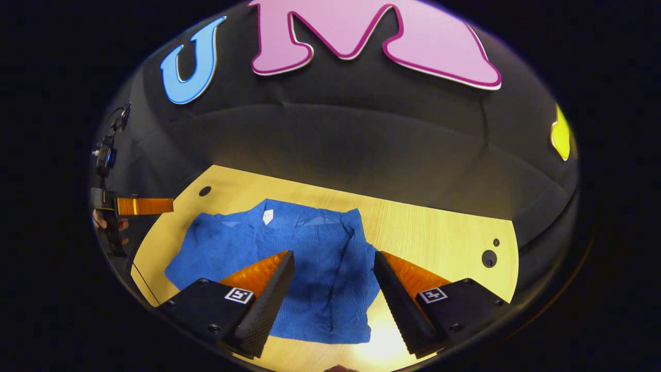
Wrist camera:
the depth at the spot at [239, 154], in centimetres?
about 43.4 centimetres
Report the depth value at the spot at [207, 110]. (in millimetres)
about 299 millimetres
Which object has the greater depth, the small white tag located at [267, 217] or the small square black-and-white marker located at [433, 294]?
the small white tag
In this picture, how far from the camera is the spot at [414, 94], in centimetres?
about 16.4 centimetres
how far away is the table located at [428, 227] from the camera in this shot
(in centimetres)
about 30.6 centimetres
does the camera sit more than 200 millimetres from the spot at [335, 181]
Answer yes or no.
yes
